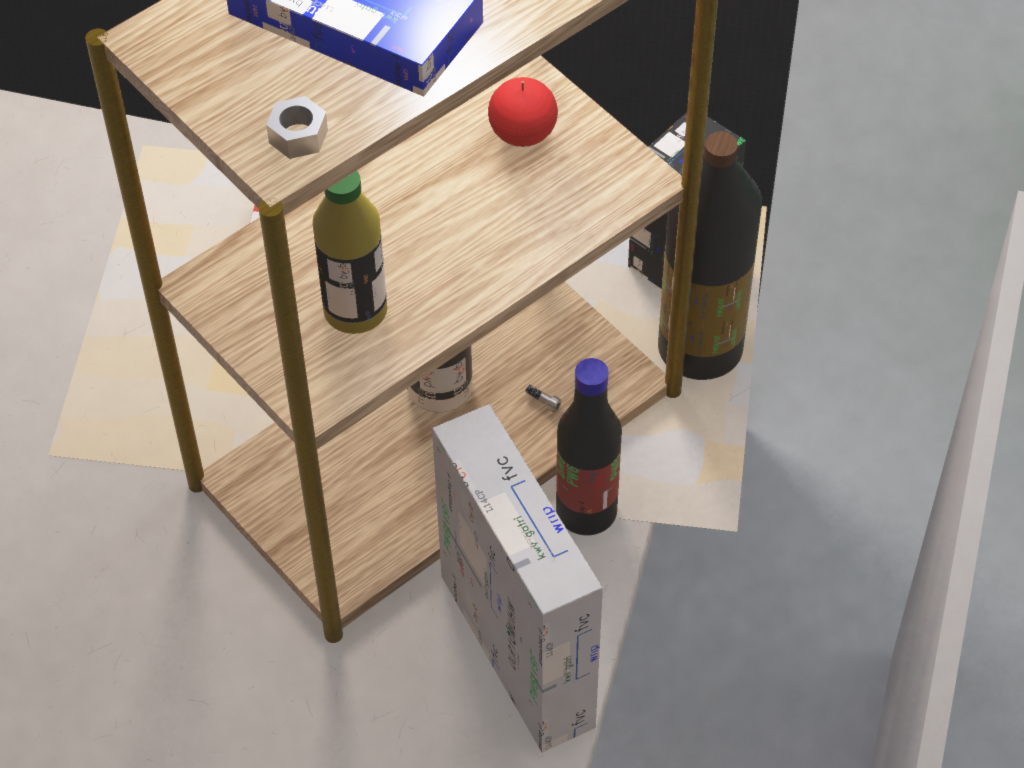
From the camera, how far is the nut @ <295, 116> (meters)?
1.65

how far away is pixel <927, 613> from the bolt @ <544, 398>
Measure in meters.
0.44

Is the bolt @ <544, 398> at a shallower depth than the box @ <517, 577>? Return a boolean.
False

